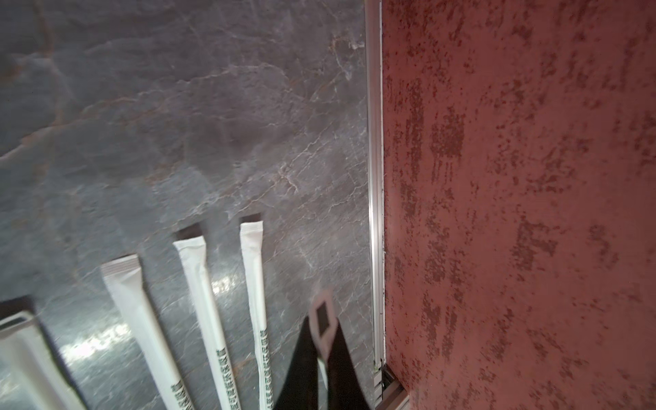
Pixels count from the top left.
3D dist the spot at pixel (348, 376) to the spot at pixel (516, 366): 251 mm
the spot at pixel (348, 376) depth: 66 mm
the spot at pixel (225, 367) depth (from camera): 167 mm
range to the spot at pixel (109, 337): 125 mm
